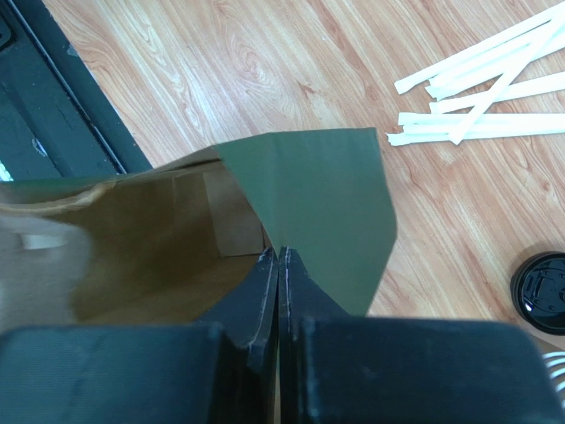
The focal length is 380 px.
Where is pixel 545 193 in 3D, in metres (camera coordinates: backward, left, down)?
(-0.431, -0.300, -0.021)

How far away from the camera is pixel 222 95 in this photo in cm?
44.5

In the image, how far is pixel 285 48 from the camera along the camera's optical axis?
17.16 inches

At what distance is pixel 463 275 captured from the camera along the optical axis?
0.444m

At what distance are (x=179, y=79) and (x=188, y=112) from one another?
39 millimetres

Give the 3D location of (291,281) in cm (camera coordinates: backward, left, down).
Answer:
(-10.4, -0.2, 1.9)

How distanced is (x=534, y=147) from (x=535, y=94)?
5.8 centimetres

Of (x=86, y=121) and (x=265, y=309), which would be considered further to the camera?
(x=86, y=121)

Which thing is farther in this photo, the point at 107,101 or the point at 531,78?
the point at 107,101

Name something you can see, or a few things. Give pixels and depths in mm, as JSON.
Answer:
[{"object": "round black lid", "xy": [558, 292], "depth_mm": 427}]

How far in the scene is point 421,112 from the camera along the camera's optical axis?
1.417 feet

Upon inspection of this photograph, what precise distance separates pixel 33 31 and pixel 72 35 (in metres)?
0.058

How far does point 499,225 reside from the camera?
43.7 centimetres

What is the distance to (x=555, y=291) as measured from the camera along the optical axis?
42.6cm

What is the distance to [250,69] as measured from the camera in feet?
1.445

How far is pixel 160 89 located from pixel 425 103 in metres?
0.309

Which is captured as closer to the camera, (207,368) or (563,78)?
(207,368)

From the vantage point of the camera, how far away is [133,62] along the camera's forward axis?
17.65 inches
